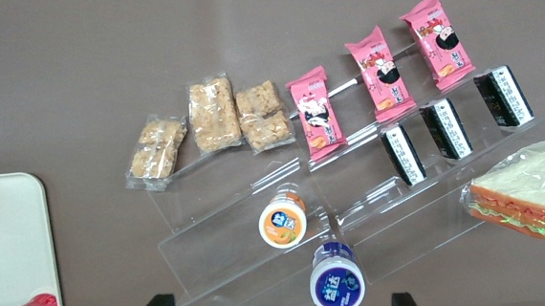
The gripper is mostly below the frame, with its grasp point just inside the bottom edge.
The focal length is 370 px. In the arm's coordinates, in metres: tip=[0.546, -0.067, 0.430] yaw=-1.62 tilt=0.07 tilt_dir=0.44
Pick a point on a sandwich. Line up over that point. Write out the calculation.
Sandwich: at (532, 194)
Where the gripper would land: (314, 184)
Gap right in the picture ≈ 0.220 m
Gap up in the picture ≈ 0.012 m (measured parallel to the ground, though from here the point appears below the landing spot)
Picture right, in the arm's axes = (cos(yaw), sin(yaw)) = (cos(-1.62), sin(-1.62)) = (-0.049, -0.999)
Picture up, in the arm's axes = (-sin(yaw), cos(yaw)) = (0.999, -0.049)
Move = gap right × picture right + gap up × picture up = 0.220 × (-0.049, -0.999) + 0.012 × (0.999, -0.049) = (0.001, -0.220) m
New position = tip + move = (0.546, -0.067) + (0.001, -0.220) = (0.547, -0.287) m
Distance to move = √(0.001² + (-0.220)²) = 0.220 m
Lined up already (within 0.02 m)? 0.220 ≥ 0.02, so no
